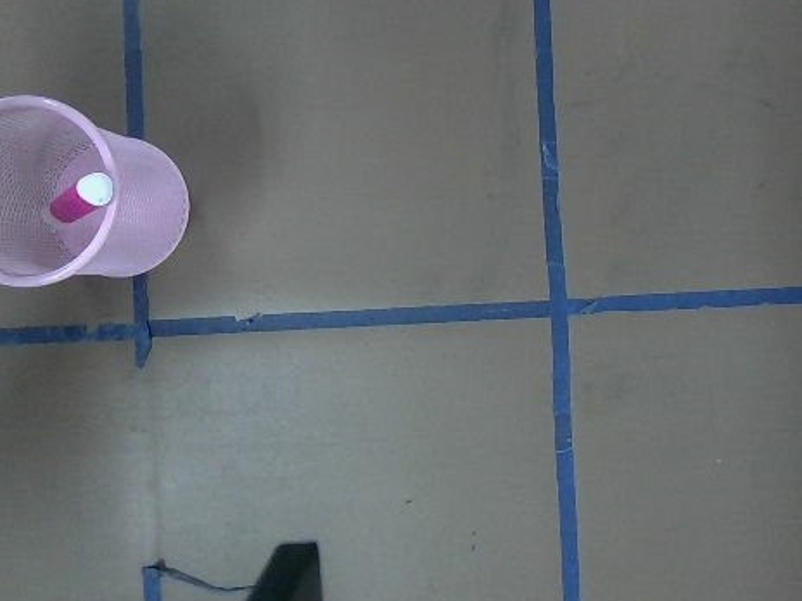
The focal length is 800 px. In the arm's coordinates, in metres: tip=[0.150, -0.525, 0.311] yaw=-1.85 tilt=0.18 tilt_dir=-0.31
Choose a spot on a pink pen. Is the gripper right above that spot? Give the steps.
Pink pen: at (92, 192)
Going straight down, the gripper lands at: (522, 401)
Error right in the picture ≈ -0.194 m
Error up in the picture ≈ 0.111 m
Picture right, in the arm's axes = (cos(yaw), sin(yaw)) = (cos(-1.85), sin(-1.85)) = (-0.276, -0.961)
Picture up, in the arm's axes = (-sin(yaw), cos(yaw)) = (0.961, -0.276)
Move = error right · picture right + error up · picture up = -0.194 · (-0.276, -0.961) + 0.111 · (0.961, -0.276) = (0.160, 0.156) m
Target = tip + move = (0.150, -0.525) + (0.160, 0.156) = (0.310, -0.369) m
Distance to move = √(0.160² + 0.156²) = 0.223 m
Lined up (within 0.02 m)? 0.223 ≥ 0.02, so no
